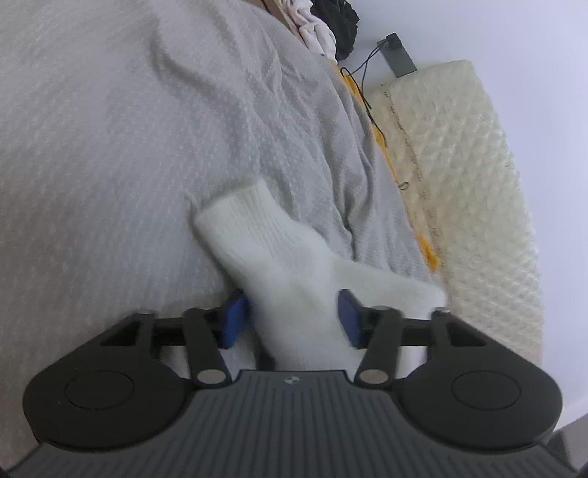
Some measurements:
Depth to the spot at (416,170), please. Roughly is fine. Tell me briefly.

From the lens, the spot at (416,170) is about 79 cm away.

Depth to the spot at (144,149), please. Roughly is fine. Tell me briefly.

From the lens, the spot at (144,149) is about 14 cm away.

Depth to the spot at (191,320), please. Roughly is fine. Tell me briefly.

From the lens, the spot at (191,320) is about 9 cm away.

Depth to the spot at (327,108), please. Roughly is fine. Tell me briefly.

From the lens, the spot at (327,108) is about 39 cm away.

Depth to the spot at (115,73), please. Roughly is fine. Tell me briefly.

From the lens, the spot at (115,73) is about 12 cm away.

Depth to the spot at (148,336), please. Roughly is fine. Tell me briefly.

From the lens, the spot at (148,336) is about 8 cm away.

